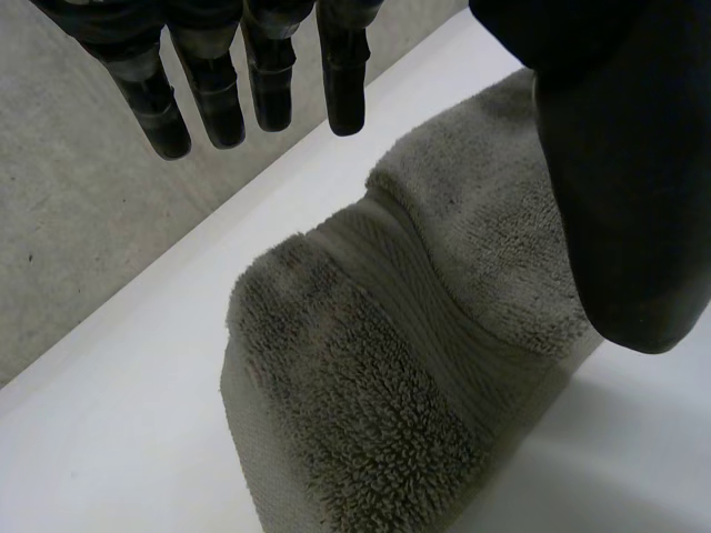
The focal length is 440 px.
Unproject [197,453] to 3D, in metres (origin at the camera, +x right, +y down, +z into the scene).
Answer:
(-0.081, 0.093, 0.220)

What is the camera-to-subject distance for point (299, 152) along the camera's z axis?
0.644 meters

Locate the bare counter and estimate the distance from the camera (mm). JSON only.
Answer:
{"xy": [111, 443], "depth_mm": 263}

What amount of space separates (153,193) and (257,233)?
0.828ft

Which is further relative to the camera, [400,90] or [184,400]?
[400,90]

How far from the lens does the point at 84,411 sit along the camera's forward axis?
32.0cm

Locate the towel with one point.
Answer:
(367, 366)

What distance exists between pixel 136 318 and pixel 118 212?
0.212 m

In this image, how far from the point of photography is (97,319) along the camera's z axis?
540 millimetres

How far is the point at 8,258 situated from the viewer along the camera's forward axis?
1.730 feet

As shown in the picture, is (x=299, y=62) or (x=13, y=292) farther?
(x=299, y=62)

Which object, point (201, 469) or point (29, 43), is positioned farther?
point (29, 43)

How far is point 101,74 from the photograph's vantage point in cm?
55.7

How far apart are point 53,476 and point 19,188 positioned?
408mm

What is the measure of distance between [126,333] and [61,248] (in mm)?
224

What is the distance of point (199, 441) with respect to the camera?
0.744 ft

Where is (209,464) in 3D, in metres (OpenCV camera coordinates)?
(-0.072, 0.095, 0.211)

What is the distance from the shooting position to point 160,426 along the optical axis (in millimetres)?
251

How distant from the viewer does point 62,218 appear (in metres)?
0.553
